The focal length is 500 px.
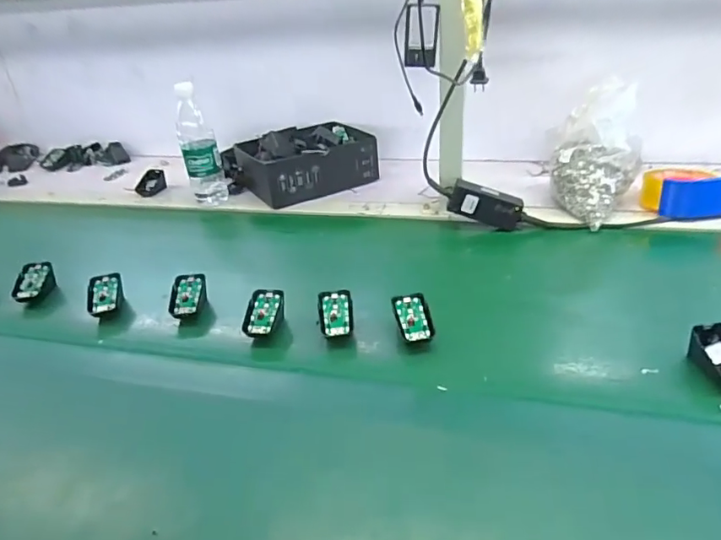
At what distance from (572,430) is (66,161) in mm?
1343

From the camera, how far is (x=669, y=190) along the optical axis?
0.806 meters

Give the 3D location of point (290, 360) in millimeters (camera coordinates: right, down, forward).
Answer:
(-87, 111, 619)

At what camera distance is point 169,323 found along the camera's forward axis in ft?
2.264

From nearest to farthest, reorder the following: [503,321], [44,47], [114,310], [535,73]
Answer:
[503,321] < [114,310] < [535,73] < [44,47]

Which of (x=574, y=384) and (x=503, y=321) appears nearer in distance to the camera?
(x=574, y=384)

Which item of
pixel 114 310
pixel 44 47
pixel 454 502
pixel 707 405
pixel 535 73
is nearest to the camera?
pixel 454 502

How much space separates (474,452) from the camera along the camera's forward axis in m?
0.484

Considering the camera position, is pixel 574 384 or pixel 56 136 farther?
pixel 56 136

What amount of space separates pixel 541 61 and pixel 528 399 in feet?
2.602

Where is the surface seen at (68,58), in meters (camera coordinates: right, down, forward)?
(-0.765, -0.554, 1.321)

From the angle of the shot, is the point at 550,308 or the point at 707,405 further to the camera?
the point at 550,308

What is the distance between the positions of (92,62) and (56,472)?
120.8cm

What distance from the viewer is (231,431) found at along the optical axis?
510mm

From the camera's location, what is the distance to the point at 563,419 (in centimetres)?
49.4

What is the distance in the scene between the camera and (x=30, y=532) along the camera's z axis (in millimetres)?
444

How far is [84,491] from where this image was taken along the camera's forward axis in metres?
0.476

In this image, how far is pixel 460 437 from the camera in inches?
19.62

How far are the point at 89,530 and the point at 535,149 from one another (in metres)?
1.039

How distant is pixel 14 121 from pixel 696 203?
1613mm

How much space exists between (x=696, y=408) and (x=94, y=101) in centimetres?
149.9

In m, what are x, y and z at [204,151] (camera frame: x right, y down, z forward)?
(-0.294, -0.224, 0.953)

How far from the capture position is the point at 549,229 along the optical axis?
2.765ft
